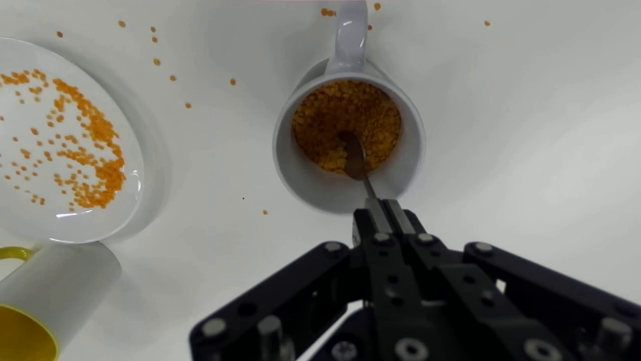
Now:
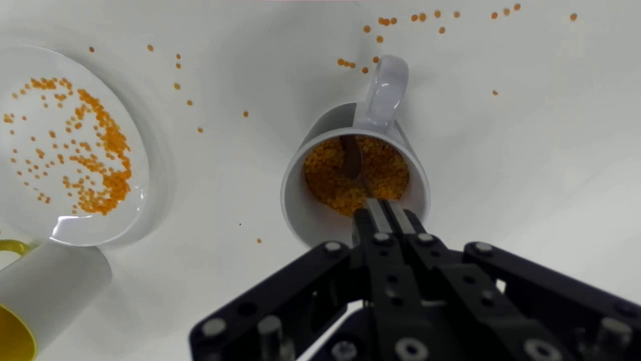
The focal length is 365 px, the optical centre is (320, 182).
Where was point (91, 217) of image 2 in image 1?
[90, 212]
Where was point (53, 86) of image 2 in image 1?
[26, 80]
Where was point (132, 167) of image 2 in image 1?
[124, 154]
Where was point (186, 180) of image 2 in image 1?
[180, 160]
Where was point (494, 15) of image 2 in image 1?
out of view
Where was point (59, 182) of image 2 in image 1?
[51, 180]
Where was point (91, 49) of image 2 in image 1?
[59, 34]
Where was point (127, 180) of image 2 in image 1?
[121, 169]
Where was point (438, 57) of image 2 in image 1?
out of view
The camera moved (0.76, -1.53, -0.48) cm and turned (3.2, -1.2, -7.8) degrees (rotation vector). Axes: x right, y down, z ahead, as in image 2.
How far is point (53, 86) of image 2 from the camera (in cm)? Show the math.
Match in image 1: (26, 80)
Lens distortion: small
Corrected for the turn = (26, 80) rotated by (-3.2, 1.2, 7.8) degrees = (58, 66)
Parallax in y = 66 − 86 = -20 px
Pixels from centre = 66 − 182 = -116 px
Depth = (focal length × move down − pixels from centre × move ahead) / parallax = (365 × (-1.53) − (-116) × (-0.48)) / (-20) = (-558.45 − 55.68) / (-20) = -614.13 / (-20) = 30.7 cm
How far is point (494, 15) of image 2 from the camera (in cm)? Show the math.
Match in image 1: out of view, so can't triangulate
Estimated depth ≈ 25.5 cm
